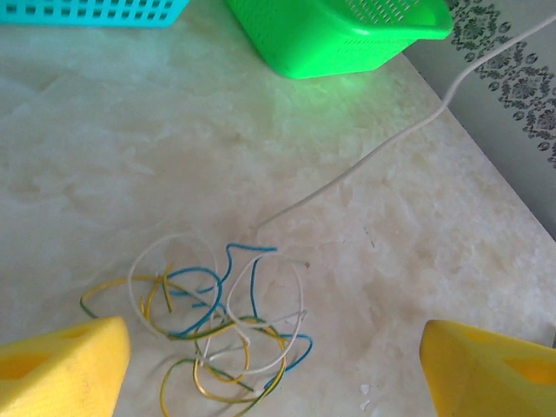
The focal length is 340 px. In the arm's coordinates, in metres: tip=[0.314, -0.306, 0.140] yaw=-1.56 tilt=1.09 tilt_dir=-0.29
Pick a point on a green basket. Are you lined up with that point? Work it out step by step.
Green basket: pixel (306, 38)
Spot straight below the gripper: (164, 377)
Gap right in the picture: about 0.060 m
Gap up in the picture: about 0.262 m
Picture right, in the arm's axes = (cos(yaw), sin(yaw)) = (cos(-1.56), sin(-1.56)) = (0.011, -1.000)
Picture up, in the arm's axes = (-sin(yaw), cos(yaw)) = (1.000, 0.011)
Move = gap right * picture right + gap up * picture up = 0.060 * (0.011, -1.000) + 0.262 * (1.000, 0.011) = (0.263, -0.057) m
Target = tip + move = (0.314, -0.306) + (0.263, -0.057) = (0.577, -0.363) m
Length of the move = sqrt(0.263^2 + (-0.057)^2) = 0.269 m
Lined up (within 0.02 m)? 0.269 >= 0.02, so no
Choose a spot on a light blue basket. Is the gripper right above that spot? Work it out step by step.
Light blue basket: pixel (28, 15)
Spot straight below the gripper: (164, 377)
Gap right in the picture: about -0.133 m
Gap up in the picture: about 0.212 m
Picture right, in the arm's axes = (cos(yaw), sin(yaw)) = (cos(-1.56), sin(-1.56)) = (0.011, -1.000)
Picture up, in the arm's axes = (-sin(yaw), cos(yaw)) = (1.000, 0.011)
Move = gap right * picture right + gap up * picture up = -0.133 * (0.011, -1.000) + 0.212 * (1.000, 0.011) = (0.211, 0.135) m
Target = tip + move = (0.314, -0.306) + (0.211, 0.135) = (0.525, -0.171) m
Length of the move = sqrt(0.211^2 + 0.135^2) = 0.250 m
Lined up (within 0.02 m)? 0.250 >= 0.02, so no
